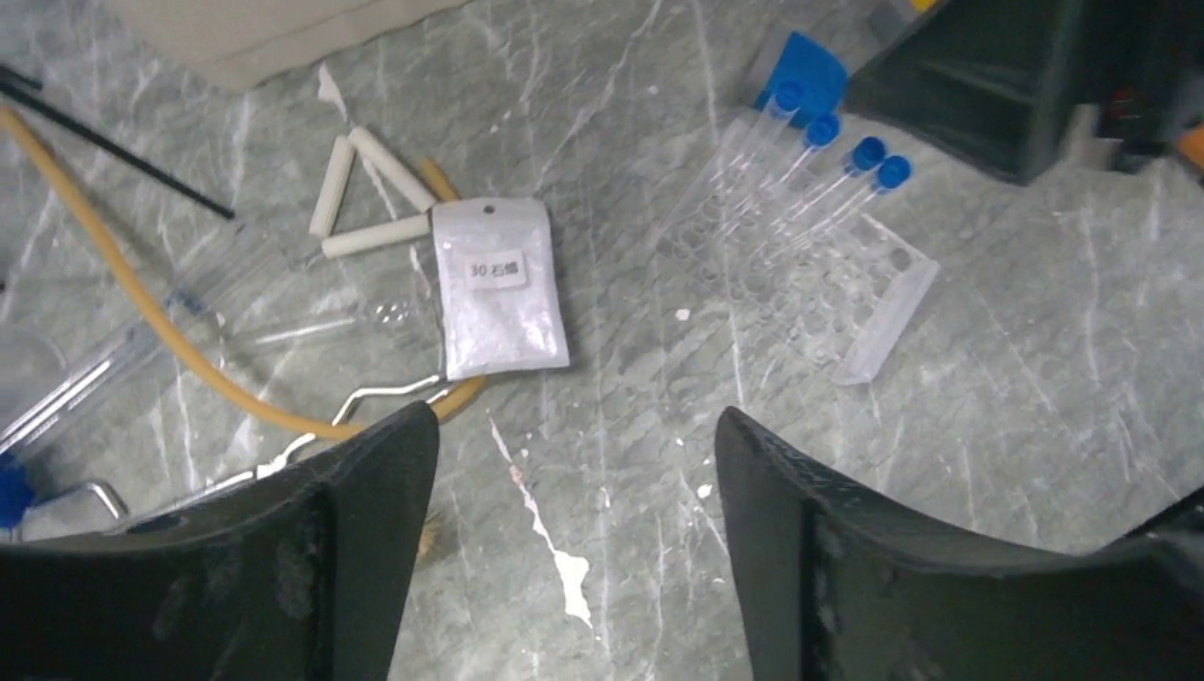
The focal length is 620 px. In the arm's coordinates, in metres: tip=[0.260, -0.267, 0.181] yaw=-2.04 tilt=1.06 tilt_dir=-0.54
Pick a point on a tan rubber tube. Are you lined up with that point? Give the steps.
Tan rubber tube: pixel (261, 410)
Going straight down, the gripper lands at: (544, 433)
Offset right in the image ~ -0.132 m
Offset up in the image ~ 0.007 m
Image right, in the arm's axes = (cos(yaw), sin(yaw)) = (cos(-2.04), sin(-2.04)) = (-0.452, -0.892)
Image up, in the arm's axes = (-sin(yaw), cos(yaw)) = (0.892, -0.452)
Move = offset right * image right + offset up * image up = -0.132 * (-0.452, -0.892) + 0.007 * (0.892, -0.452) = (0.066, 0.115) m
New position = tip + move = (0.260, -0.267) + (0.066, 0.115) = (0.326, -0.152) m
Length of the move = sqrt(0.066**2 + 0.115**2) = 0.133 m
Lined up (within 0.02 m)? 0.133 >= 0.02, so no
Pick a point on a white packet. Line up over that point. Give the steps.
White packet: pixel (503, 325)
Going straight down, the gripper lands at: (544, 433)
Offset right in the image ~ -0.023 m
Offset up in the image ~ 0.051 m
Image right, in the arm's axes = (cos(yaw), sin(yaw)) = (cos(-2.04), sin(-2.04)) = (-0.452, -0.892)
Image up, in the arm's axes = (-sin(yaw), cos(yaw)) = (0.892, -0.452)
Move = offset right * image right + offset up * image up = -0.023 * (-0.452, -0.892) + 0.051 * (0.892, -0.452) = (0.056, -0.003) m
New position = tip + move = (0.260, -0.267) + (0.056, -0.003) = (0.316, -0.270) m
Length of the move = sqrt(0.056**2 + (-0.003)**2) = 0.056 m
Lined up already (within 0.02 m)? 0.056 >= 0.02, so no
